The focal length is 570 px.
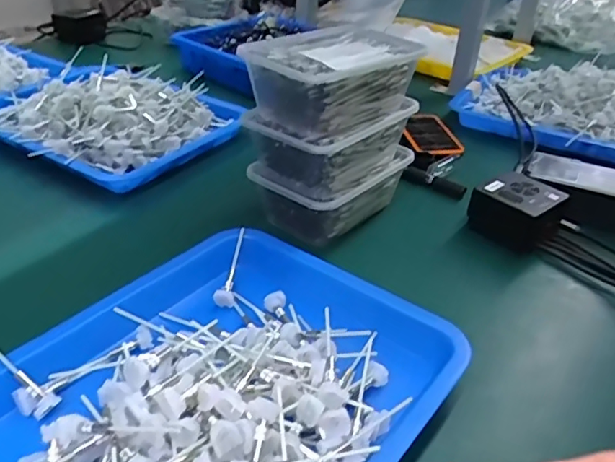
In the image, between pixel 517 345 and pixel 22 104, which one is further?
pixel 22 104

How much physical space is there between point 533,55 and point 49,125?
4.119ft

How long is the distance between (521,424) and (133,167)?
19.52 inches

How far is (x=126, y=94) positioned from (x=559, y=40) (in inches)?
56.89

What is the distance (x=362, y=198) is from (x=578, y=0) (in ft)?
5.643

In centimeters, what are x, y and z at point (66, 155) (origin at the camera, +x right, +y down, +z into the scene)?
(-27.9, -8.7, 66.1)

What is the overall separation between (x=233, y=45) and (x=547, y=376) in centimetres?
72.6

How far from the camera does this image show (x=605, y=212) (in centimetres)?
66.6

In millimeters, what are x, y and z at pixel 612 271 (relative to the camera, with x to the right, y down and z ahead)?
(311, 41, 582)

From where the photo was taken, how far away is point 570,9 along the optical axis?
1867 mm

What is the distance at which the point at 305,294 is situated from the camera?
0.515 meters

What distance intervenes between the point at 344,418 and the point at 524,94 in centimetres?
76.5

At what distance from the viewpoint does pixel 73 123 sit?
2.270 ft

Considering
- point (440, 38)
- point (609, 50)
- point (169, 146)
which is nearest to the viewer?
point (169, 146)

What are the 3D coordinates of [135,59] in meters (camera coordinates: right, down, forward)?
(-0.322, -0.320, 1.066)

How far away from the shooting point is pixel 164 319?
48.2 centimetres

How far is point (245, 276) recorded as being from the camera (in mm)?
540

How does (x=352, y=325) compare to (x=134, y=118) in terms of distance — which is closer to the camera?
(x=352, y=325)

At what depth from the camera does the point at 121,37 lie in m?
1.160

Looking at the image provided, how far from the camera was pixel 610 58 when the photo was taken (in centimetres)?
176.1

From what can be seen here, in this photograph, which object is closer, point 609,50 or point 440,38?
point 440,38

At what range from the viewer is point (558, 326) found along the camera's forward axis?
0.531 meters

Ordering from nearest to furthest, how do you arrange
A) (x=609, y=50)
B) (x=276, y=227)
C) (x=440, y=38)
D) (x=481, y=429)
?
(x=481, y=429) → (x=276, y=227) → (x=440, y=38) → (x=609, y=50)
